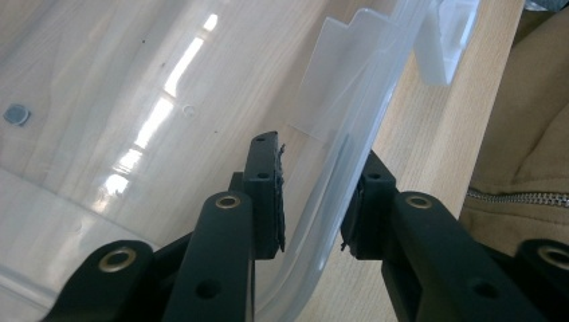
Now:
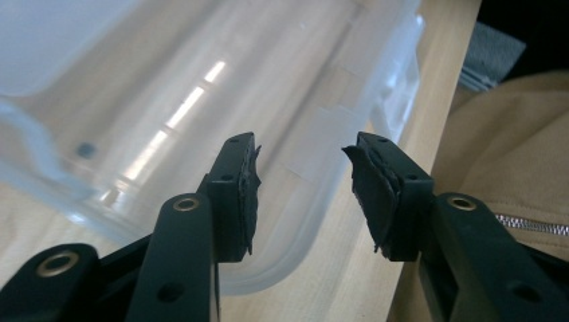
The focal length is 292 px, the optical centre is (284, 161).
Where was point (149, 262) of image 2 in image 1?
on the gripper
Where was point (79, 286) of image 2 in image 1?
on the gripper
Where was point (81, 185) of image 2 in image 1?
[16, 162]
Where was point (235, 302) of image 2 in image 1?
hidden
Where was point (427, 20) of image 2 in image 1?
out of view
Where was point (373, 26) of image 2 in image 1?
out of view
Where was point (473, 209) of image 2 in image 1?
on the gripper
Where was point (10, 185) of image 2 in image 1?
out of view
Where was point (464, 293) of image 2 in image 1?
on the gripper
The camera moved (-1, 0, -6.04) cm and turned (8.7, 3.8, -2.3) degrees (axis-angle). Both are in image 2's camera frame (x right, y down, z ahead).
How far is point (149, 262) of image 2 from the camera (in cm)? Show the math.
Match in image 1: it moves with the camera, so can't triangulate
Estimated depth ≈ 5.7 cm
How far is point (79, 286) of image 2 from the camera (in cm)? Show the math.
Match in image 1: it moves with the camera, so can't triangulate
Estimated depth ≈ 5.3 cm
